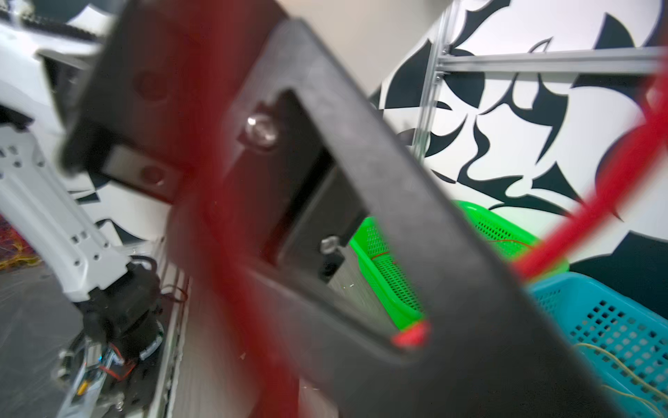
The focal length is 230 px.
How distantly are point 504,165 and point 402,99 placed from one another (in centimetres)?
31.3

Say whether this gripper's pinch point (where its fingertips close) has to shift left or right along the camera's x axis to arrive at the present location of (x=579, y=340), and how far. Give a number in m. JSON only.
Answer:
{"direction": "right", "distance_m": 0.428}

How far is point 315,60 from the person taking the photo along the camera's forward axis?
45 mm

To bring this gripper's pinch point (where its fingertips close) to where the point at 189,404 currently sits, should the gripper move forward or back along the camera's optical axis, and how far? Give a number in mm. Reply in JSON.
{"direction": "forward", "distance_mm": 234}

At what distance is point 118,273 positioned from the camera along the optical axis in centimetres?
32.2

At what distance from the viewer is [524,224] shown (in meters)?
0.533

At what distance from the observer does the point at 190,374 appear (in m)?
0.361

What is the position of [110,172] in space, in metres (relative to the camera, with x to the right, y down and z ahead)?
(-0.057, -0.010, 0.064)

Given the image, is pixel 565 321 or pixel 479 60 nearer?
pixel 565 321

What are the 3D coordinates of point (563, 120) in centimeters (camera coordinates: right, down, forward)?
(46.2, -16.2, 44.6)

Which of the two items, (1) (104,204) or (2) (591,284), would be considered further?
(1) (104,204)

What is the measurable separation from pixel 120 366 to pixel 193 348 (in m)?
0.098

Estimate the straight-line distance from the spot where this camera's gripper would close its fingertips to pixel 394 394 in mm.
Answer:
63

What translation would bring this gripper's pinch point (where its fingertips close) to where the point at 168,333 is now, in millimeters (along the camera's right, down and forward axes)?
(-270, 150, 316)

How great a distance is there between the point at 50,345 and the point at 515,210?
939 mm

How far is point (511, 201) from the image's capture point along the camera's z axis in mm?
552

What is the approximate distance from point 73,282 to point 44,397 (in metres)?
0.183

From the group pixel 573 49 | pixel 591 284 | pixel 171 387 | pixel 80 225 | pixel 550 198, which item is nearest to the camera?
pixel 80 225

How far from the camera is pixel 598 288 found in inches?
14.63

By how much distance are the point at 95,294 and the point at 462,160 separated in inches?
31.84

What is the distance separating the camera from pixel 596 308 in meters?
0.376

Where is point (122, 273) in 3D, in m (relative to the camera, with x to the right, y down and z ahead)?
(-0.279, 0.081, 0.328)

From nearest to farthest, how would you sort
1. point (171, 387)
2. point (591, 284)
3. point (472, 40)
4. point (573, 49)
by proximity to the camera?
point (171, 387), point (591, 284), point (573, 49), point (472, 40)

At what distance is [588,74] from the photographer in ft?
1.332

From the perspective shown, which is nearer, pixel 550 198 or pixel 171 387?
pixel 171 387

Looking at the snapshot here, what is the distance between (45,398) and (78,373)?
0.043m

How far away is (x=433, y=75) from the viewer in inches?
26.41
